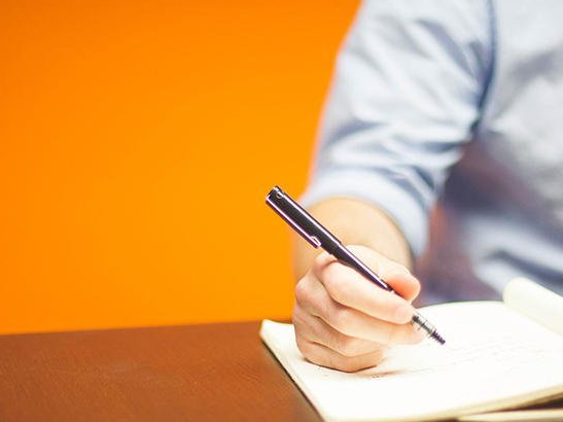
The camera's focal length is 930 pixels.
**Question:** Please estimate how far the open notebook located at (492, 365) lies from the shirt cuff located at (377, 197). In cm, please.
**Answer:** 28.3 cm

**Question:** Please estimate how far the black pen located at (335, 248) lies from point (506, 231). In cm, please.
**Answer:** 41.9 cm

**Question:** Please estimate how far point (455, 205) lies from point (453, 247). In cm, please.
**Answer:** 4.4 cm

**Question:** the camera and the open notebook located at (492, 365) less than 30 cm apart? Write 1 for yes and 0 for no.
**Answer:** 0

**Question:** Of the shirt cuff and the black pen located at (335, 248), which one is farther from the camera?
**Answer:** the shirt cuff

**Question:** Checking: how far is point (455, 205) from my camera right now? In cm, please.
**Answer:** 96.6 cm

**Question:** What's the depth to point (506, 231)? In cm, please.
**Answer:** 93.0 cm

**Question:** Give the depth of point (514, 197) relative to the camera. In cm, please.
**Answer:** 92.4 cm

